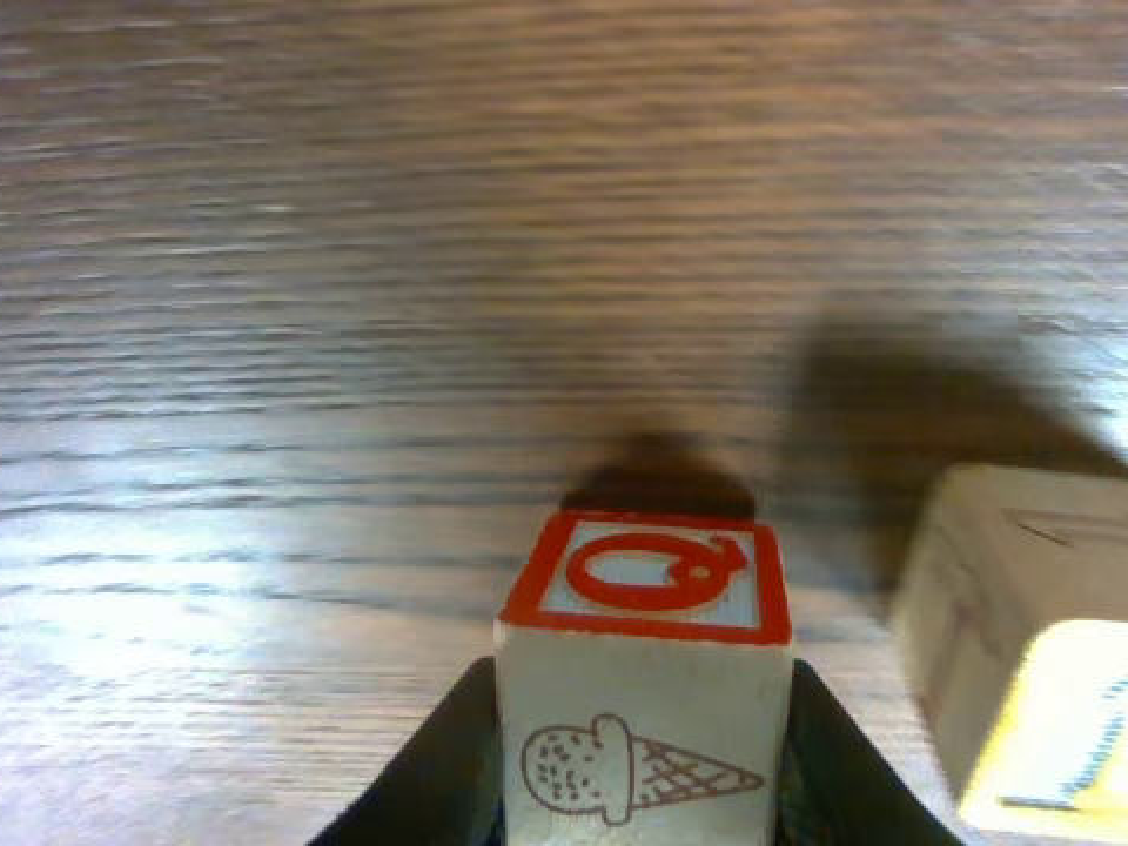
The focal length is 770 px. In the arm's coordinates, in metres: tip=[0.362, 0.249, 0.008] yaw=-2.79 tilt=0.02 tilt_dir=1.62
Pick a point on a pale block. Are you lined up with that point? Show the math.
Pale block: pixel (645, 633)
Spot straight below the gripper: (633, 700)
Gap right in the picture ≈ 0.002 m
Gap up in the picture ≈ 0.022 m
Picture right, in the arm's axes = (cos(yaw), sin(yaw)) = (cos(-2.79), sin(-2.79)) = (-0.939, -0.344)
Picture up, in the arm's axes = (-sin(yaw), cos(yaw)) = (0.344, -0.939)
Move = gap right * picture right + gap up * picture up = 0.002 * (-0.939, -0.344) + 0.022 * (0.344, -0.939) = (0.006, -0.021) m
New position = tip + move = (0.362, 0.249) + (0.006, -0.021) = (0.368, 0.228) m
Length of the move = sqrt(0.006^2 + (-0.021)^2) = 0.022 m
Lined up (within 0.02 m)? 0.022 >= 0.02, so no
